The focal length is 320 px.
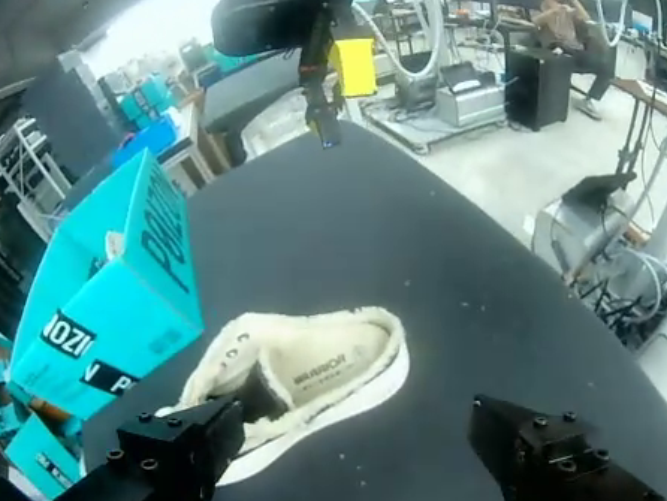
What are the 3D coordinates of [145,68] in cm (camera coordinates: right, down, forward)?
(-340.7, -341.6, 428.0)

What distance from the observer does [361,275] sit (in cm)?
35.5

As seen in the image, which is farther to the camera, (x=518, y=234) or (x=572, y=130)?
(x=572, y=130)

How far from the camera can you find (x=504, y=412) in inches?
3.00

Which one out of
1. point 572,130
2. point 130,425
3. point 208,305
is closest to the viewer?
point 130,425

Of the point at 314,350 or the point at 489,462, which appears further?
the point at 314,350

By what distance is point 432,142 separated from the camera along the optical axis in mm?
1774

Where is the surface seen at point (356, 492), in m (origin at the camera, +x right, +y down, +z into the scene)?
(0.016, 0.196, 0.202)

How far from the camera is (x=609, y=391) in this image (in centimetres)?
18.1

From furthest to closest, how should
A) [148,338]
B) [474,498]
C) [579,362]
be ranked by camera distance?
[148,338], [579,362], [474,498]

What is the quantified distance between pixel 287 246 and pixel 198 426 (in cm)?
36.2

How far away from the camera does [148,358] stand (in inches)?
13.29

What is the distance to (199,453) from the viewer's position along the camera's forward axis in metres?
0.065

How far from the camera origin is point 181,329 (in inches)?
13.50

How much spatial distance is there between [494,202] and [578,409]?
1373mm

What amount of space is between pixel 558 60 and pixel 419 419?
2.248 m

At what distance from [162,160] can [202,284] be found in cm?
96.3

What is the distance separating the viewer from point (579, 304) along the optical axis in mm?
248

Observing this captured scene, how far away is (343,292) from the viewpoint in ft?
1.139

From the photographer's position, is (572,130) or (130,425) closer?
(130,425)

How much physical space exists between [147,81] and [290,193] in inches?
59.95

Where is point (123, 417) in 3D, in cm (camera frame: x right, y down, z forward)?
(-29.3, 21.3, 31.5)

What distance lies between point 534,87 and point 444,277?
1967mm
